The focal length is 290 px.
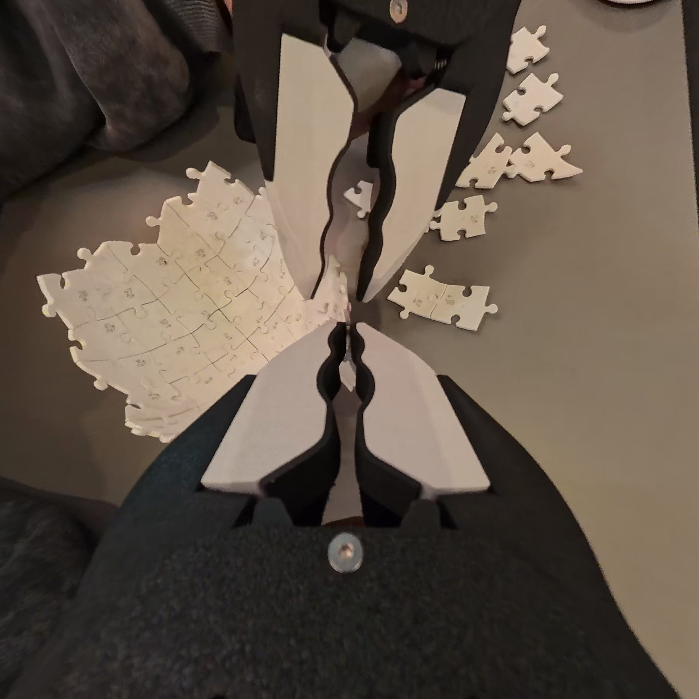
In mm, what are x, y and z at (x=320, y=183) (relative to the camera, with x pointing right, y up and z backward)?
(-11, 65, -114)

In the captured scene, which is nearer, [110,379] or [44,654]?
[44,654]

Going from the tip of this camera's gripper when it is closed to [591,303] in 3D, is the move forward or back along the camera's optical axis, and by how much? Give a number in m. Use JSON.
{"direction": "forward", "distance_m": 0.025}

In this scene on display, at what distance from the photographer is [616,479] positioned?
0.152 metres

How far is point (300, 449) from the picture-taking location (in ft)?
0.230

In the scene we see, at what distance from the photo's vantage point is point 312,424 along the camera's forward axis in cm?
7.7

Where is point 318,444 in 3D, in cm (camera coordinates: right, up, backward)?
(-0.8, -2.3, -7.2)

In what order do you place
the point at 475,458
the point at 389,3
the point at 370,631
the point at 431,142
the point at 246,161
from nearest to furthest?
the point at 370,631 → the point at 475,458 → the point at 389,3 → the point at 431,142 → the point at 246,161

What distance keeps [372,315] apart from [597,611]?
0.165 metres

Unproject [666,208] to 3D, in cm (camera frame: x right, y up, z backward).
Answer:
(18.1, 8.1, -16.7)

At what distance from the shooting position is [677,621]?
137 mm

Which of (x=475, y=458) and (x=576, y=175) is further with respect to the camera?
(x=576, y=175)

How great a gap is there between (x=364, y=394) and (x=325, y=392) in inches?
0.54

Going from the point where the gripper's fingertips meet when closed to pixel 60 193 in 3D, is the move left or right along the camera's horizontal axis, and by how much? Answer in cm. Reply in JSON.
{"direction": "left", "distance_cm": 28.6}

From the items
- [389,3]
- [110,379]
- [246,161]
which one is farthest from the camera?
[246,161]

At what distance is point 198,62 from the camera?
235 mm

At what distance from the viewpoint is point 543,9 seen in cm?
20.5

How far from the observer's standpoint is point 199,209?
0.534ft

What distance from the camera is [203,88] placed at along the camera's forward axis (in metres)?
0.267

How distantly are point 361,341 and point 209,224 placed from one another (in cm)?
12.4

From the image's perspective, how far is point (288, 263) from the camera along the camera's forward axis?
0.135 m

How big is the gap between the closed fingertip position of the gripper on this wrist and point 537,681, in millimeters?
121

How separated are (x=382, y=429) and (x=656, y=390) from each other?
0.171 meters

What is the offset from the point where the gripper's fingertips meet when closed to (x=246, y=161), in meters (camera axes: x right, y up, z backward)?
(-0.085, 0.145, -0.100)

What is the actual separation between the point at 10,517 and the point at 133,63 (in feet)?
1.083

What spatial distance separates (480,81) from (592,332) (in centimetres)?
13.8

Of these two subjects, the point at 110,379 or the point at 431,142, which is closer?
the point at 431,142
